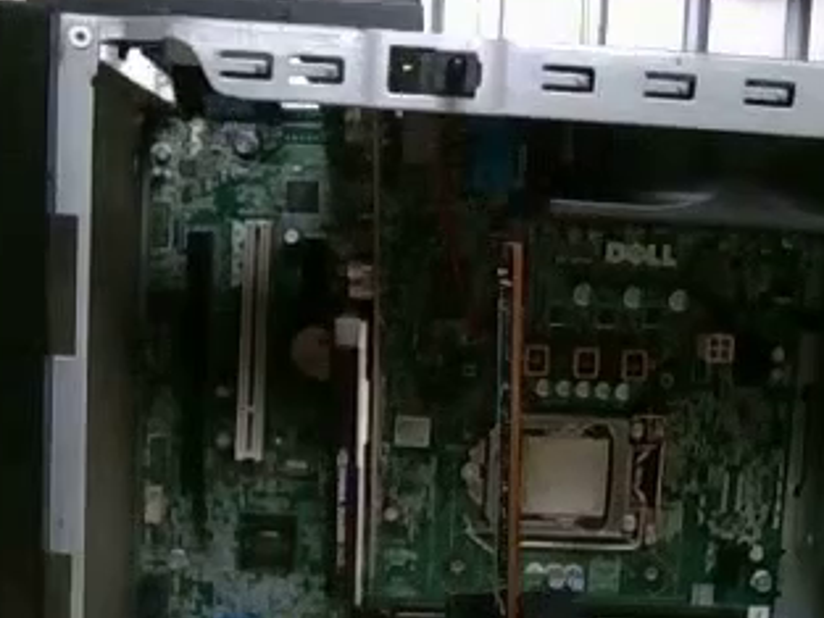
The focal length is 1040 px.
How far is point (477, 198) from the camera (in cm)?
38.3
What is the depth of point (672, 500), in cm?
39.8
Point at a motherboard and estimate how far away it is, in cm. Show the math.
Position in the image: (433, 385)
Edges: (142, 419), (800, 452)
Span in pixels = sqrt((800 - 142)**2 + (452 - 419)**2) = 659 px
True span ~ 24.9 cm
Distance = focal length * true span / span in pixels = 1040 * 24.9 / 659 = 39.3 cm
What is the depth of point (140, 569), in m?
0.390
